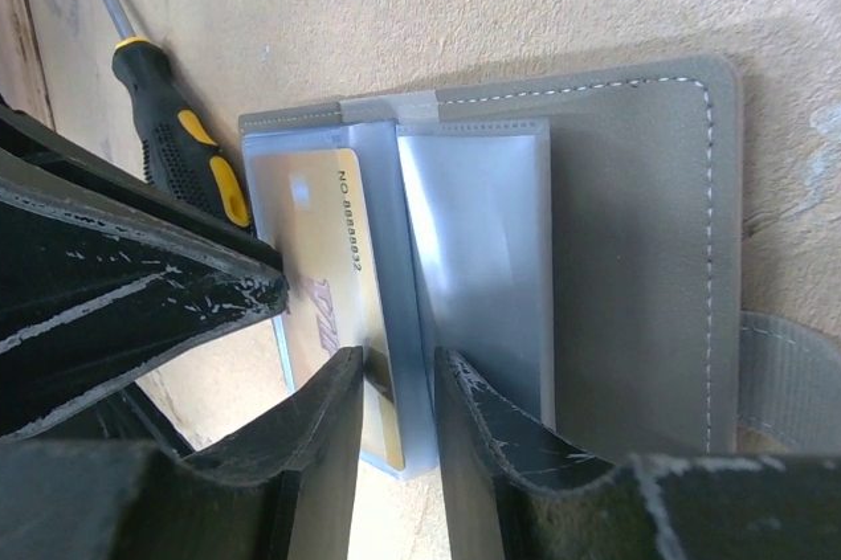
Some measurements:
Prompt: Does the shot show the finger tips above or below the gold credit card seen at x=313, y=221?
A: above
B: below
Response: B

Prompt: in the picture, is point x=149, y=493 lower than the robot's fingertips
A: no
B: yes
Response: B

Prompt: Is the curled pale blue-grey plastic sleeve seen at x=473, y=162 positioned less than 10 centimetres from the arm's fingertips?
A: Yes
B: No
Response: A

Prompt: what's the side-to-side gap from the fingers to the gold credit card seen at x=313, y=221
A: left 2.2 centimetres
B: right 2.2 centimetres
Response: A

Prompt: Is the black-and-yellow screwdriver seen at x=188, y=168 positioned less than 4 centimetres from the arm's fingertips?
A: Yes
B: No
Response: B

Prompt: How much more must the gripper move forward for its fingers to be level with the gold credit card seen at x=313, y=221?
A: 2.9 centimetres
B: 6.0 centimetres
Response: A

